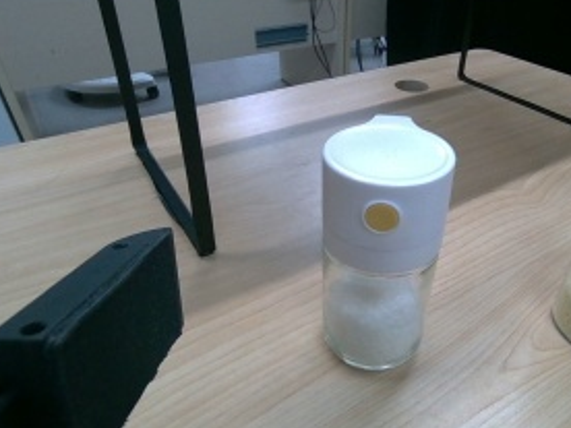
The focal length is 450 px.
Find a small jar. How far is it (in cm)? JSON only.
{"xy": [389, 160], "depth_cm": 22.7}
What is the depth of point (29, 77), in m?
1.446
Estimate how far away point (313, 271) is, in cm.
38.5
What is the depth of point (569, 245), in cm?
41.9
